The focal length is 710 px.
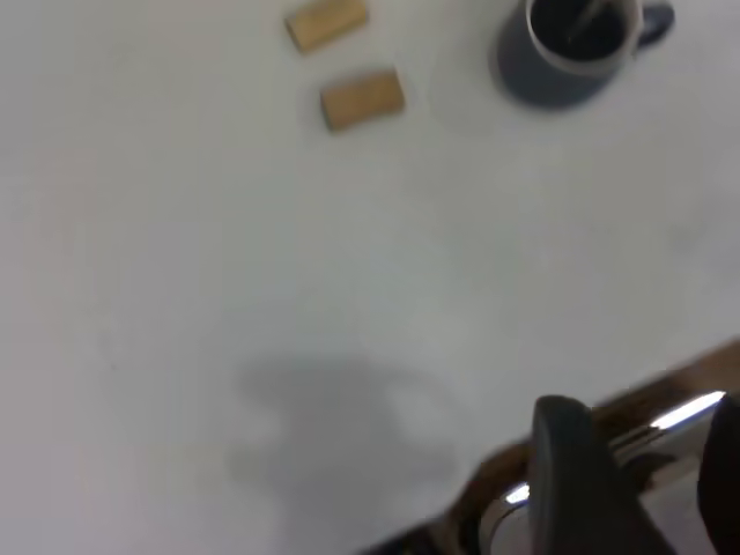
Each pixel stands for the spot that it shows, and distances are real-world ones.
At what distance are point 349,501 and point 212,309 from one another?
0.188 m

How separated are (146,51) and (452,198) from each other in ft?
0.925

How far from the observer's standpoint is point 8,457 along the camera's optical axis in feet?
1.843

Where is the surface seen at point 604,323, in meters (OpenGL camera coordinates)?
(0.182, -0.030, -0.572)

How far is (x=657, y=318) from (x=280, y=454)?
1.050 ft

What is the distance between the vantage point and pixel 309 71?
0.593 meters

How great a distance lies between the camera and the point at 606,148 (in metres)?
0.585

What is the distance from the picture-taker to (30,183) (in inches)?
22.95

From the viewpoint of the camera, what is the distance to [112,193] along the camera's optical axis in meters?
0.582

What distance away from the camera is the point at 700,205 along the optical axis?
574 mm

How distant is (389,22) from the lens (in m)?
0.596

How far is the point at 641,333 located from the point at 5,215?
1.711 ft

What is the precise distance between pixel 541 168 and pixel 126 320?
1.178 ft

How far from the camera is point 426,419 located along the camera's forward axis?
22.24 inches

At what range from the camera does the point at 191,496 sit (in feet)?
1.834

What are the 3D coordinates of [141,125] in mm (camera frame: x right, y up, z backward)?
(-195, 133, -588)

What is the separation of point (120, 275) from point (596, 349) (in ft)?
1.270

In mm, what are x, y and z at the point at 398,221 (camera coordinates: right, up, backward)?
(17, 53, -581)
